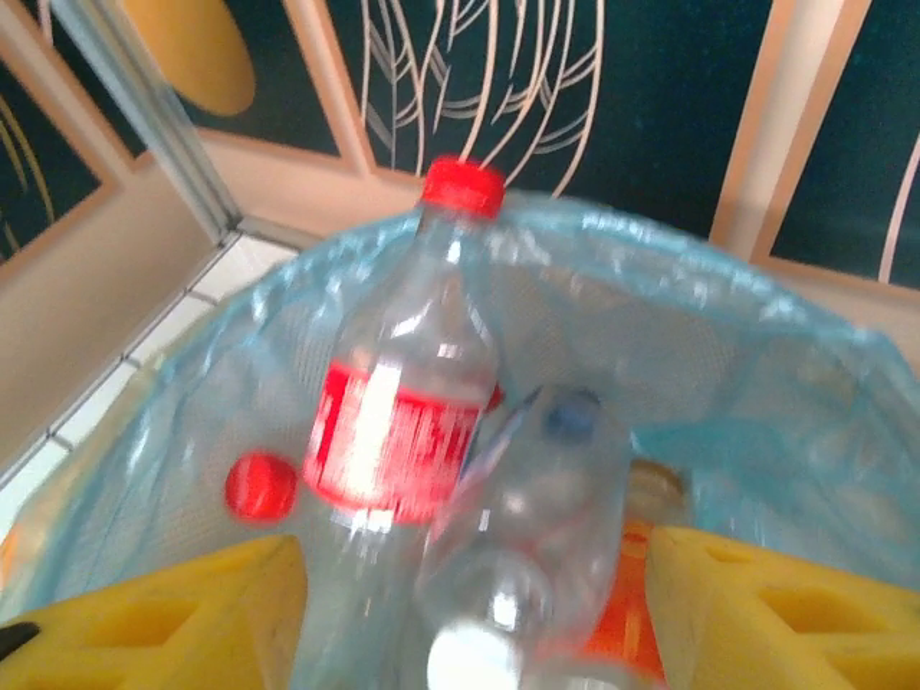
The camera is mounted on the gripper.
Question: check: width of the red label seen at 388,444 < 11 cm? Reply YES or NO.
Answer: YES

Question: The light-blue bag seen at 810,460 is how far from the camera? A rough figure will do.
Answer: It's 18 cm away.

